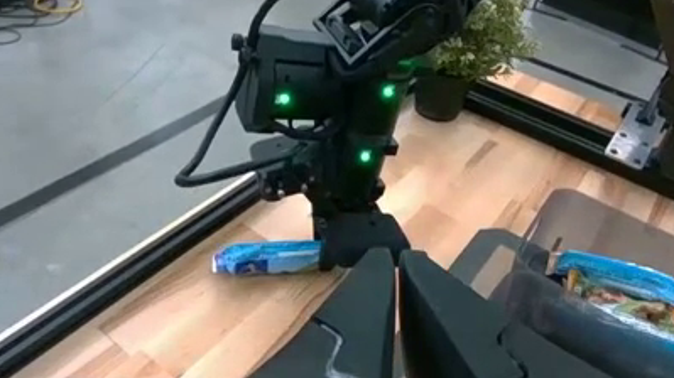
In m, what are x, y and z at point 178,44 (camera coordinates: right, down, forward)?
(-0.769, -0.700, 2.646)

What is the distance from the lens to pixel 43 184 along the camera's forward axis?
1.827m

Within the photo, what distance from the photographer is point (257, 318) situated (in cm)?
48.6

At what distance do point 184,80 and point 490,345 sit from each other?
2.490m

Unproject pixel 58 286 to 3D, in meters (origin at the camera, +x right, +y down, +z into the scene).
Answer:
(-0.768, 0.267, 1.518)

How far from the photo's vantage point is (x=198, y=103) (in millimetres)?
2278

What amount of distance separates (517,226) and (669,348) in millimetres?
204

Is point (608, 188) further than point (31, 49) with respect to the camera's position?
No

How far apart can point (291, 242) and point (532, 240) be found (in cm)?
25.3

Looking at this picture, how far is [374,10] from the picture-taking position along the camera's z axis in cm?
38.3

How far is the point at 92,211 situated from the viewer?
1.751m

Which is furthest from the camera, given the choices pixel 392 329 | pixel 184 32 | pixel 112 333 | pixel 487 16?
pixel 184 32

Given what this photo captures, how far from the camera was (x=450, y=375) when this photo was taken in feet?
0.229

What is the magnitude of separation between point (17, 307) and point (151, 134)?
83.8 centimetres

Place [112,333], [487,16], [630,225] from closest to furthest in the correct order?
[112,333]
[630,225]
[487,16]

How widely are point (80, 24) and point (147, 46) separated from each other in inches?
15.97

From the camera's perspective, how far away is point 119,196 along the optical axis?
181.7cm

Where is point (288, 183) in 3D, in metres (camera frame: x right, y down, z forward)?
(-0.039, -0.005, 0.444)

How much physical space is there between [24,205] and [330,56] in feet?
5.511

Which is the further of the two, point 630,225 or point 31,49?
point 31,49

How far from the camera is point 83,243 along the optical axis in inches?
64.82

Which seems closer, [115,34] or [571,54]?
[115,34]

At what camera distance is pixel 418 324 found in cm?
8.5
